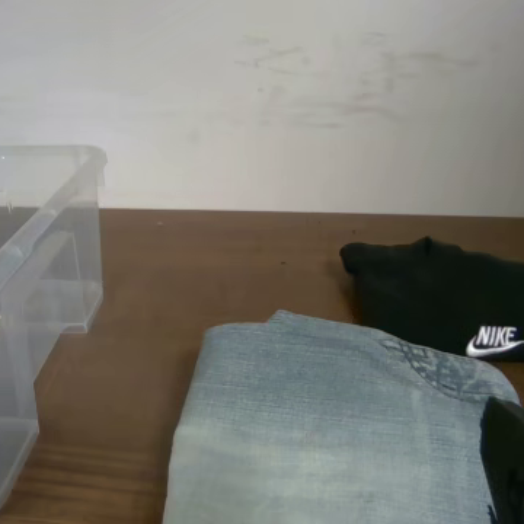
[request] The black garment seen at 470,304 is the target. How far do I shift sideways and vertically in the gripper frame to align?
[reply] The gripper should go 20.4 centimeters to the right and 12.1 centimeters down.
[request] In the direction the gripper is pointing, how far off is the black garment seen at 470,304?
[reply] It's 26.3 centimeters.
